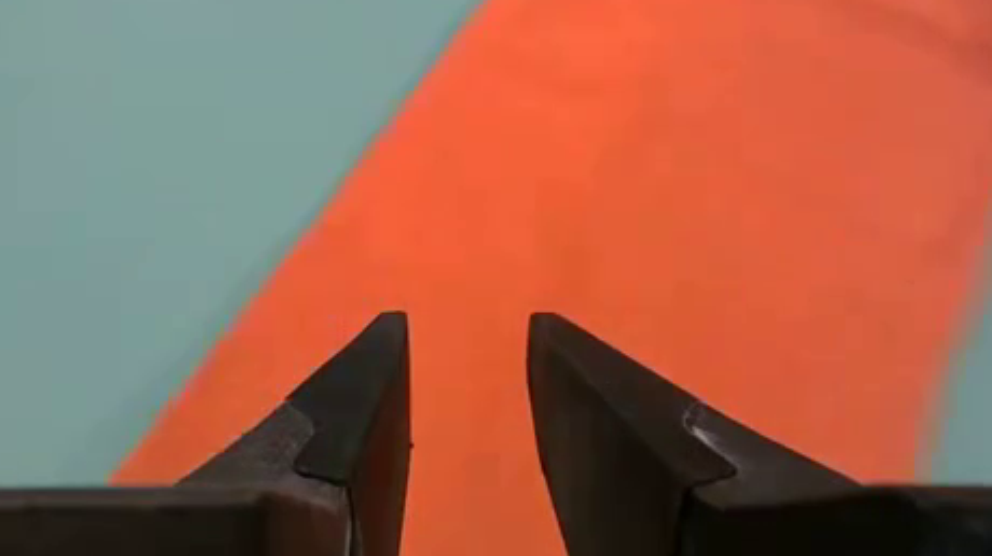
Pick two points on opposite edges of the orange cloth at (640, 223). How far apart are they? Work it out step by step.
Physical size ≈ 25.3 cm
Edge pixels: (437, 65), (923, 444)
Size in pixels = √((923 - 437)² + (444 - 65)²) = 616 px
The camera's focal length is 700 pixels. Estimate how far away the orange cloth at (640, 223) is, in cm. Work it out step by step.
Distance = focal length × physical size / size in pixels = 700 × 25.3 / 616 = 28.8 cm
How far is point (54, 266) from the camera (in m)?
0.301
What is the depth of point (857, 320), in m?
0.280
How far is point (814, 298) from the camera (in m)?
0.284
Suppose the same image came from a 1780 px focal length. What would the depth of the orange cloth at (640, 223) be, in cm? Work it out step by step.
Distance = focal length × physical size / size in pixels = 1780 × 25.3 / 616 = 73.1 cm
